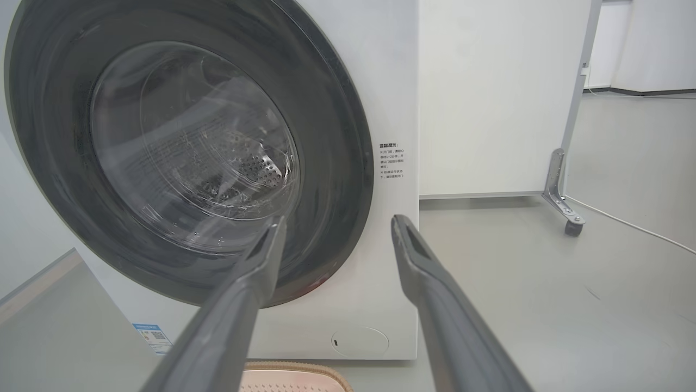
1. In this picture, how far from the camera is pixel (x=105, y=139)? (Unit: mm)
Around 379 mm.
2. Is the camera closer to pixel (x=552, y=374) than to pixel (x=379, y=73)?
No.
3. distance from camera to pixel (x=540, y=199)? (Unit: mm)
Close to 1106 mm.
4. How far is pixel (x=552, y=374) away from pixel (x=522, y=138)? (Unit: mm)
Straight line: 736 mm.
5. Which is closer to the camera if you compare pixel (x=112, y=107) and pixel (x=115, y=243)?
Pixel (x=112, y=107) is nearer the lens.
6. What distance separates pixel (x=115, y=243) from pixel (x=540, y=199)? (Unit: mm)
They're about 1371 mm apart.
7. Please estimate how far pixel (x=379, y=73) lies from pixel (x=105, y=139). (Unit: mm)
Looks like 402 mm.
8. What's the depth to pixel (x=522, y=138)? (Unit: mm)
Close to 914 mm.
